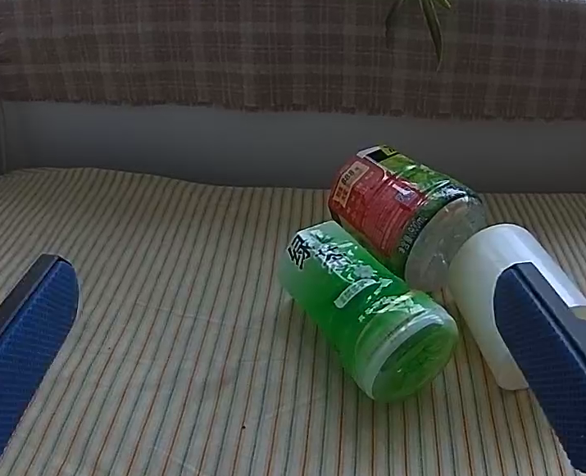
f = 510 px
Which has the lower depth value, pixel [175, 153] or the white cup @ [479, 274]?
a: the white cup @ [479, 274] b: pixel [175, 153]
a: the white cup @ [479, 274]
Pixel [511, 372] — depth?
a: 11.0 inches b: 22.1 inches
a: 11.0 inches
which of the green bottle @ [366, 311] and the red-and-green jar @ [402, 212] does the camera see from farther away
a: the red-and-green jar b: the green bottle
a: the red-and-green jar
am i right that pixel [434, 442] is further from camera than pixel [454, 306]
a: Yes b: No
b: No
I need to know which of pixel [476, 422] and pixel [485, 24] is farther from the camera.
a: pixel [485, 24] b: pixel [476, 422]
a: pixel [485, 24]
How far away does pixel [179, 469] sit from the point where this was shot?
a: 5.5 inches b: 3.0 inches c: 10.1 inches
c: 10.1 inches
